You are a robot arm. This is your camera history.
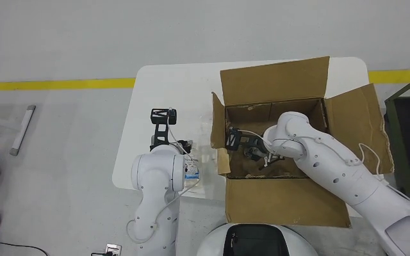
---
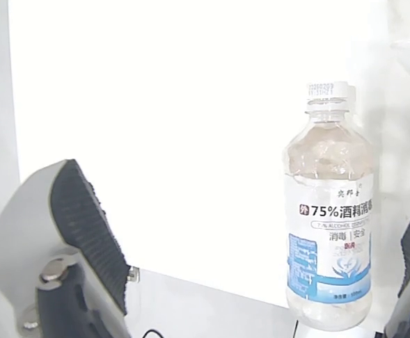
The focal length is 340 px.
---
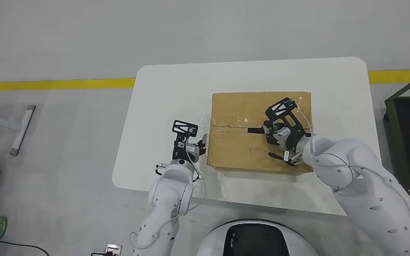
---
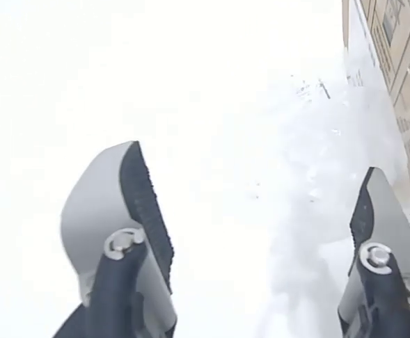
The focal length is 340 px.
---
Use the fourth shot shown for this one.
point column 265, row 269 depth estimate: 23.6cm.
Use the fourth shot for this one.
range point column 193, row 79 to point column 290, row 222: 15.1cm.
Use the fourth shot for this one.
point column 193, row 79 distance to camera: 30.0cm.
